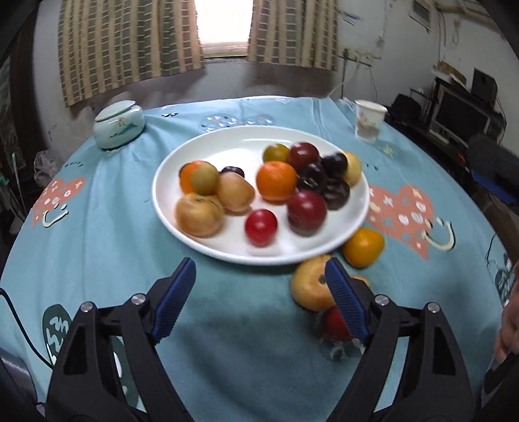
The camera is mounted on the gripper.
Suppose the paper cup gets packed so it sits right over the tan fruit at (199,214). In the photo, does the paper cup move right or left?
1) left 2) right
1
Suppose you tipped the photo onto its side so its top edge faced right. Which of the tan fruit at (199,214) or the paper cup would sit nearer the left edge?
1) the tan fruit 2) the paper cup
1
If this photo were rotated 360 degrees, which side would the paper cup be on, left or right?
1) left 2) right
2
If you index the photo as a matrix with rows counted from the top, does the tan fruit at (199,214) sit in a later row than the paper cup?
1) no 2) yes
2
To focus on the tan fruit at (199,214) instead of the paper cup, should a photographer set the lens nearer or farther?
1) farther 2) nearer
2
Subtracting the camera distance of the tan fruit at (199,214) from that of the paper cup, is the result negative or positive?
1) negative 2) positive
2
